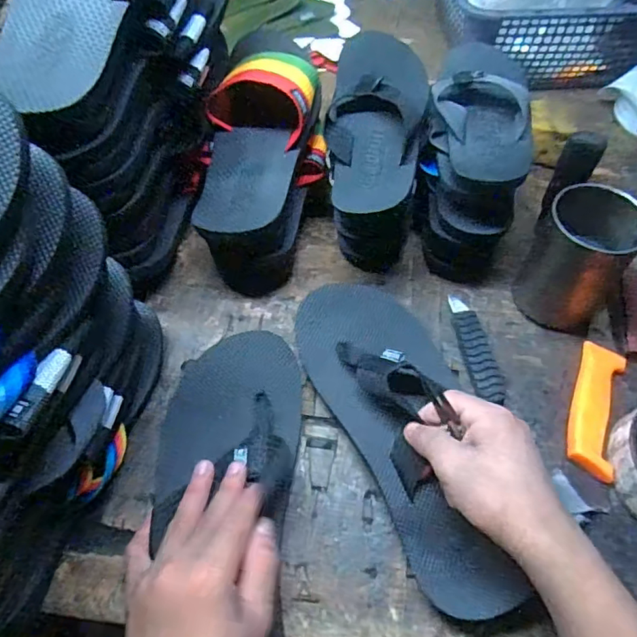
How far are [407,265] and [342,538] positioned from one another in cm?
26.7

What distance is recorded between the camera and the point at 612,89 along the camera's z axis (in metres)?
0.629

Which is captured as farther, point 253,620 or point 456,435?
point 456,435

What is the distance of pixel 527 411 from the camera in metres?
0.449

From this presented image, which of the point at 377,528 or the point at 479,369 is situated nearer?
the point at 377,528

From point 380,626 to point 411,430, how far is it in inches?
5.45

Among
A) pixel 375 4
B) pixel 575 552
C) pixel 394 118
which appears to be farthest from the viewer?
pixel 375 4

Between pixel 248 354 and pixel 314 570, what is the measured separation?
18.7 centimetres

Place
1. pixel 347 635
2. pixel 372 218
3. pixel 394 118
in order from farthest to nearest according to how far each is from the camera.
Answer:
pixel 372 218, pixel 394 118, pixel 347 635

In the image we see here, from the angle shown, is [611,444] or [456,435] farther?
[611,444]

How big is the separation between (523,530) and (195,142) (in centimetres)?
41.4

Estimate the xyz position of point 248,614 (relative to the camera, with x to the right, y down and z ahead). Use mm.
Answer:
(-42, 179, 312)

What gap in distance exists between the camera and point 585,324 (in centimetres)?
47.9

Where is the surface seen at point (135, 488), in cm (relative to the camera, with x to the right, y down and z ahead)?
(-15.1, 14.0, 42.8)

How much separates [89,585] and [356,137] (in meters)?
0.423

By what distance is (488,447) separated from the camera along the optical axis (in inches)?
13.07

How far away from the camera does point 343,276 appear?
0.525m

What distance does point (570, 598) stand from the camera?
28.9 cm

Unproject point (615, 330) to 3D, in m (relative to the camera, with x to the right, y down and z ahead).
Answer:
(0.270, 0.011, 0.471)

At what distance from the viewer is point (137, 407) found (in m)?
0.442

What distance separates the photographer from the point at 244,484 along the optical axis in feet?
1.258

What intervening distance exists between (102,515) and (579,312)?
0.444m

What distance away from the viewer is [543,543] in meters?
0.298
